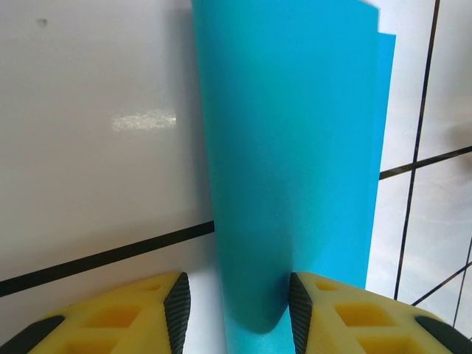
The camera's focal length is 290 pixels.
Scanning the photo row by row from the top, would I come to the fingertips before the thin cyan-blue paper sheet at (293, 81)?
No.
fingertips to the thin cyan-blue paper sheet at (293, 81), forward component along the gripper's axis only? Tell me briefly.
2.5 cm more.
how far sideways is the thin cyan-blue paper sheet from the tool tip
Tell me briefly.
1.7 cm to the right, approximately.
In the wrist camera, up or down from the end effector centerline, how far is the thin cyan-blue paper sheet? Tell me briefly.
Move 5.9 cm up.
